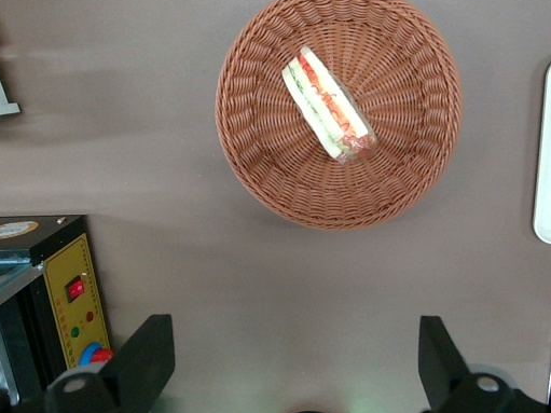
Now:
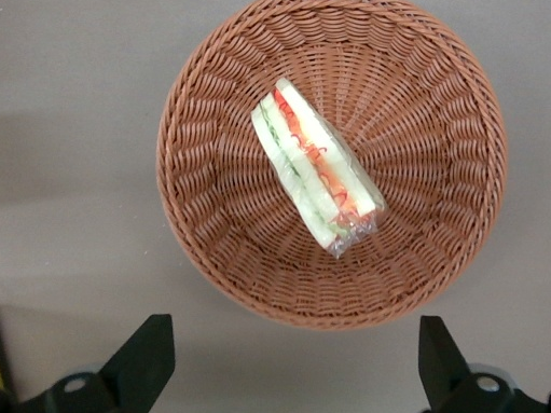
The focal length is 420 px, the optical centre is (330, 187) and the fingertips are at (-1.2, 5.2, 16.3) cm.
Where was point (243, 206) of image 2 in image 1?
[273, 141]
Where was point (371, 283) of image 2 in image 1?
[365, 198]
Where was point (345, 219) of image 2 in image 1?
[348, 139]
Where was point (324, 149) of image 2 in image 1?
[334, 95]
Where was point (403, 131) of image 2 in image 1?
[390, 86]
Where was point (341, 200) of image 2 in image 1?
[345, 127]
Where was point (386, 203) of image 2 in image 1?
[377, 138]
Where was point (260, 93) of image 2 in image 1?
[288, 57]
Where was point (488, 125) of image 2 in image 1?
[449, 83]
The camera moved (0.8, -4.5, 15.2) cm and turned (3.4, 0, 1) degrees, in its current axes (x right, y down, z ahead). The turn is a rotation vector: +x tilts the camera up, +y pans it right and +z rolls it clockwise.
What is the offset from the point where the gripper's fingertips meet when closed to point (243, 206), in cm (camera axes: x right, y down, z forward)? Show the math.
Match in image 1: (273, 141)
Lens distortion: small
Corrected for the turn = (273, 141) rotated by (-3.4, 0, -1) degrees = (273, 167)
Parallax in y = 167 - 206 = -39 px
Pixels from centre = 167 - 187 = -20 px
Depth = (focal length * move down - pixels from centre * move ahead) / parallax = (420 * (-4.5) - (-20) * 15.2) / (-39) = (-1890 - (-304)) / (-39) = -1586 / (-39) = 40.7 cm
Right of the camera = (x - centre x) * depth / focal length = (243 - 330) * 40.7 / 420 = -8.4 cm
Down from the camera = (y - centre y) * depth / focal length = (206 - 187) * 40.7 / 420 = 1.8 cm
From the fingertips = (right, down, depth) - fingertips = (-8.4, 1.8, 40.7) - (-1.2, 5.2, 16.3) = (-7.2, -3.4, 24.4) cm
Between the fingers? no
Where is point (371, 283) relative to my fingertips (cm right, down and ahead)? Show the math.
Match in image 1: (365, 198)
Lens distortion: small
Corrected for the turn = (365, 198) rotated by (-3.4, 0, -1) degrees = (366, 222)
Parallax in y = 222 - 283 = -61 px
Pixels from centre = 222 - 187 = 35 px
Depth = (focal length * move down - pixels from centre * move ahead) / parallax = (420 * (-4.5) - 35 * 15.2) / (-61) = (-1890 - 532) / (-61) = -2422 / (-61) = 39.7 cm
Right of the camera = (x - centre x) * depth / focal length = (371 - 330) * 39.7 / 420 = 3.9 cm
Down from the camera = (y - centre y) * depth / focal length = (283 - 187) * 39.7 / 420 = 9.1 cm
From the fingertips = (right, down, depth) - fingertips = (3.9, 9.1, 39.7) - (-1.2, 5.2, 16.3) = (5.1, 3.9, 23.4) cm
Between the fingers? no
